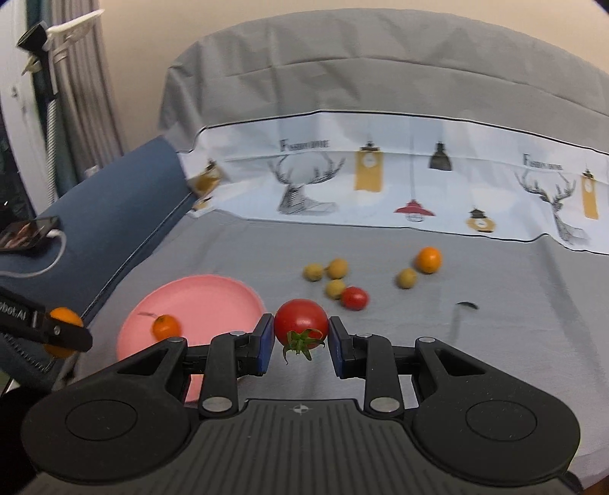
Question: If the arm drove the camera straight at either of the mandarin at (428, 260) or the red tomato at (301, 328) at the same speed, which would leave more time to stop before impact?
Answer: the mandarin

Question: With the gripper at the image centre, which of its sides is less likely to bump the plate at (197, 293), right or left?
Answer: right

